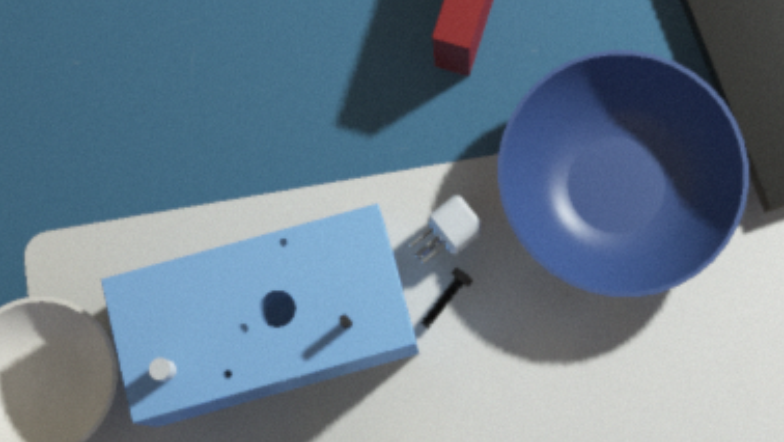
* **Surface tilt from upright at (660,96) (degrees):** 37
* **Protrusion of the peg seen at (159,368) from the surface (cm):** 2
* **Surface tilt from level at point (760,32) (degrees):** 0
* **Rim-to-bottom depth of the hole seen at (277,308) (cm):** 3
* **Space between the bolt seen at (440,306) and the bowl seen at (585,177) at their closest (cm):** 5
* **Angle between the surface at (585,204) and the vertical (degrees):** 90
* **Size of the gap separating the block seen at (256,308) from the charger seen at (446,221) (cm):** 1
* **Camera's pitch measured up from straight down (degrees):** 9
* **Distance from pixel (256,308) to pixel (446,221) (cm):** 13
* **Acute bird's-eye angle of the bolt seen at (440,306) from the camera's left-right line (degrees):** 52
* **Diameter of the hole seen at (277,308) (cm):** 2
